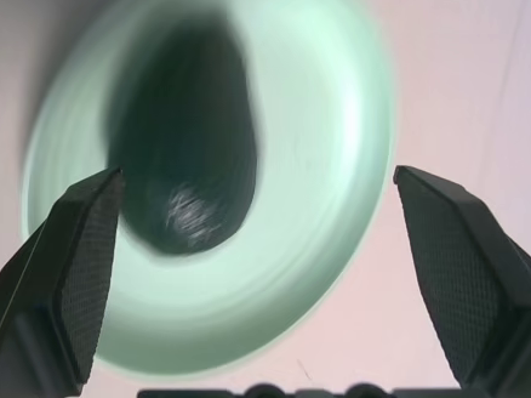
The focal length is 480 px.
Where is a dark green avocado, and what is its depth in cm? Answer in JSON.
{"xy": [183, 142], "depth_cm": 19.4}
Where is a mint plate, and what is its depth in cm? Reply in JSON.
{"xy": [324, 84], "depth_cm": 24.4}
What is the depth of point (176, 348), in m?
0.233
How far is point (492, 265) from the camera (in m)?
0.082
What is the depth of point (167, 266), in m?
0.229
